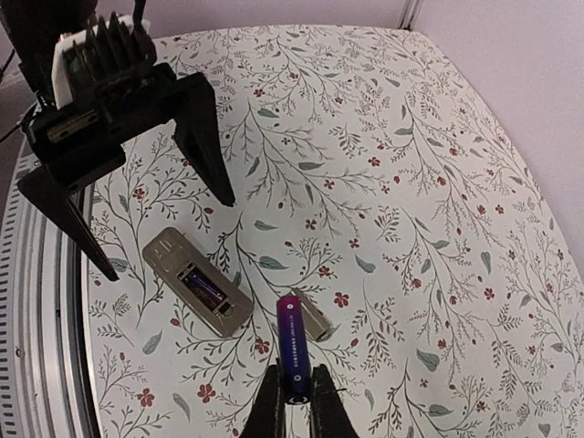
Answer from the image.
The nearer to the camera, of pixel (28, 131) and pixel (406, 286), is pixel (28, 131).
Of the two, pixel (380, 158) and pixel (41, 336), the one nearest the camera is pixel (41, 336).
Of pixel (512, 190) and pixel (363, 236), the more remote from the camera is pixel (512, 190).
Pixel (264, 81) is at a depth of 48 centimeters.
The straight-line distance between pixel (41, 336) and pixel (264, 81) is 48 centimeters.
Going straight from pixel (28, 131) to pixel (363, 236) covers 33 centimeters.
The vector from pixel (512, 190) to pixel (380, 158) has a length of 24 centimeters.
